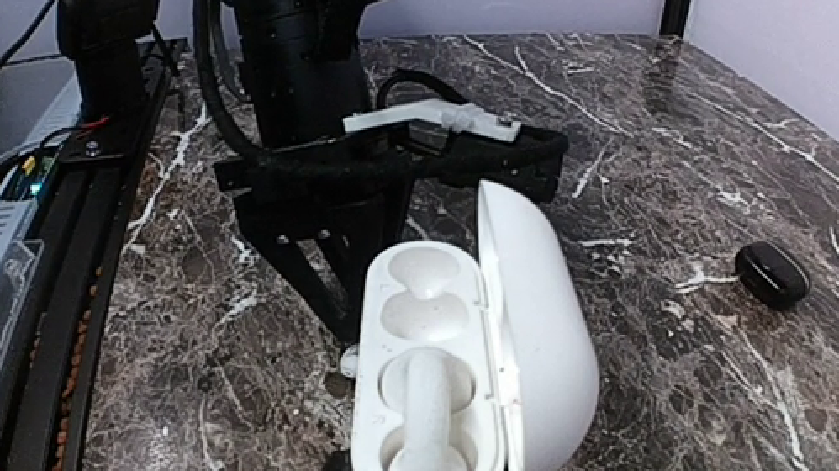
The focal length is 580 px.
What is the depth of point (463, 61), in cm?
63.9
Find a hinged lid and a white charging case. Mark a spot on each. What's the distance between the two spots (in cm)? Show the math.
Hinged lid: at (542, 345), depth ≈ 8.2 cm
White charging case: at (478, 357), depth ≈ 9.4 cm
Gap in the image plane ≈ 1.0 cm
Depth gap = 9.4 - 8.2 = 1.2 cm
Straight-line distance = √(gap in the image plane² + depth gap²) = √(1.0² + 1.2²) = 1.6 cm
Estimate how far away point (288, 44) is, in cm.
24.2
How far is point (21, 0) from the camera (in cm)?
58.6
